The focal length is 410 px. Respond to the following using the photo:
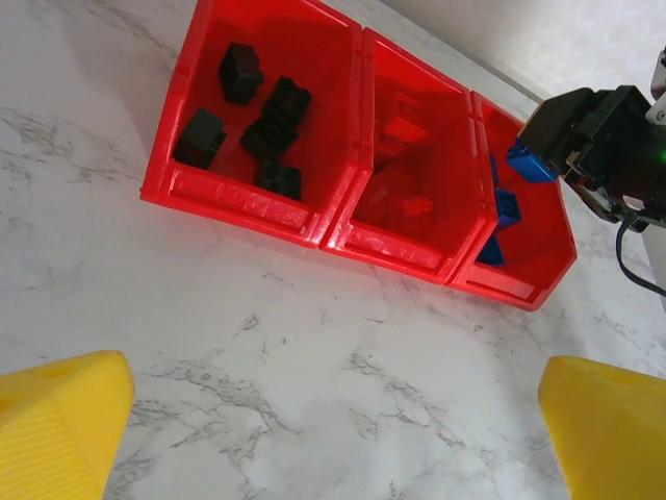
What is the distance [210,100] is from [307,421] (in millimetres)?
247

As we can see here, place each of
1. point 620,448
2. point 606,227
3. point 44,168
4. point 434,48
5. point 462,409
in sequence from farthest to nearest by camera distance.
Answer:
point 606,227 > point 434,48 > point 462,409 > point 44,168 > point 620,448

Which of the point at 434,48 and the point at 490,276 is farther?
the point at 434,48

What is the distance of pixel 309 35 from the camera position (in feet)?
1.060

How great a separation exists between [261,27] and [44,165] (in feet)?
0.603

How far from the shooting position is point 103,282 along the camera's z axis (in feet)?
0.780

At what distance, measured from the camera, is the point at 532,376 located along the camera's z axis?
40.2 cm

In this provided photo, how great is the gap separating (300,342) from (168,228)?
0.119 meters

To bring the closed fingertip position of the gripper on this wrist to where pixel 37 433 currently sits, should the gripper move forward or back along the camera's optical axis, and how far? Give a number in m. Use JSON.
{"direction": "back", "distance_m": 0.028}

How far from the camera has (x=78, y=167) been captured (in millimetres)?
253

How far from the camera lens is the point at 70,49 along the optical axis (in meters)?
0.277

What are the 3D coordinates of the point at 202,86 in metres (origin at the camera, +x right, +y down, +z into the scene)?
(-0.099, -0.124, 0.312)

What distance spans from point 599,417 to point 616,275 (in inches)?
23.99

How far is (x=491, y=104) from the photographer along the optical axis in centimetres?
38.5

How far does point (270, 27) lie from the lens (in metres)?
0.315

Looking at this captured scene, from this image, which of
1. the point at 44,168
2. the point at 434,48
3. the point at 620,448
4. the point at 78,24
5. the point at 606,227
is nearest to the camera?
the point at 620,448

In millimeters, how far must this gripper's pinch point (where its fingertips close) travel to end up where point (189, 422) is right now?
178

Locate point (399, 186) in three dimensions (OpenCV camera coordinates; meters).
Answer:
(0.061, -0.055, 0.366)

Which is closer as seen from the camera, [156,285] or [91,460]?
[91,460]

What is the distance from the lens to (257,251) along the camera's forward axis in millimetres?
296

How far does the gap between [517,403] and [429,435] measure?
0.382 ft

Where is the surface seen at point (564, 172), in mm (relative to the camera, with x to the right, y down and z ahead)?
(176, -57, 305)

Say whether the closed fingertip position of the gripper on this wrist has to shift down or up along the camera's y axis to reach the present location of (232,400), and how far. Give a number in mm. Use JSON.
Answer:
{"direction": "down", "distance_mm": 65}

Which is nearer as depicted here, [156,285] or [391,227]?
[156,285]

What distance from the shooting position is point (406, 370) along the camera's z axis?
0.327 metres

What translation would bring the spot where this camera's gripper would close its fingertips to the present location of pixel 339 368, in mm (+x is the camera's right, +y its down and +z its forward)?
(5, 58, 202)

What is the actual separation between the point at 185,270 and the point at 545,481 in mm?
361
